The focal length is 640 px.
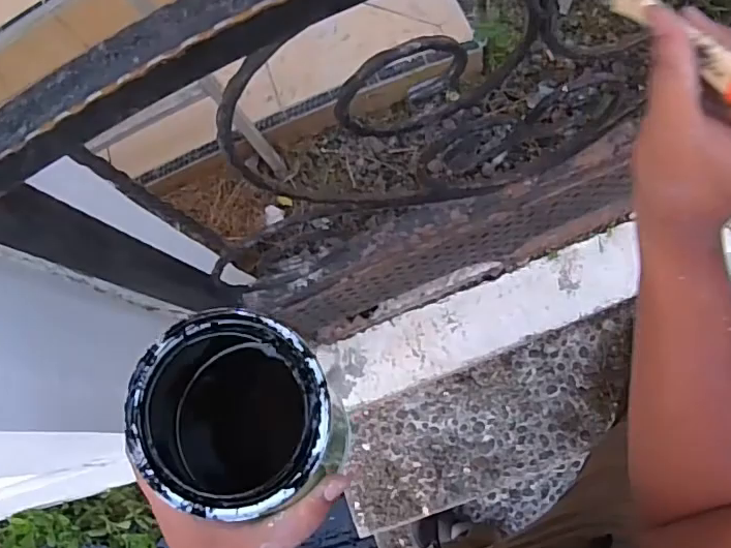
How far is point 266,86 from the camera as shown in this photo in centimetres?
124.8

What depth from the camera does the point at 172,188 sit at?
4.256 feet

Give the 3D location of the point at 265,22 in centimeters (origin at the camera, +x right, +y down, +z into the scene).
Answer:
(-5.1, -13.4, 31.8)

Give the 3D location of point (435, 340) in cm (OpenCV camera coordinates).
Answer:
(12.9, 12.3, 117.5)

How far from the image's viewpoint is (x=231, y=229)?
1.20 metres

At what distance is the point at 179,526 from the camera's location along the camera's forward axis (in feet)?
1.05

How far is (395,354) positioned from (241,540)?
878 millimetres

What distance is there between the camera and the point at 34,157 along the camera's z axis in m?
0.33

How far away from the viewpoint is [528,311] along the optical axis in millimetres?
1161

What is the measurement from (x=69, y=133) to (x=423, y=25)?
1034 millimetres

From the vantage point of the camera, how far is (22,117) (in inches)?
12.63

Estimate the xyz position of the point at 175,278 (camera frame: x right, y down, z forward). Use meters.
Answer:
(-0.197, 0.004, 0.645)

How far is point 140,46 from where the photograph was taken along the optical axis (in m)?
0.31

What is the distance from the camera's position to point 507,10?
1.25 m
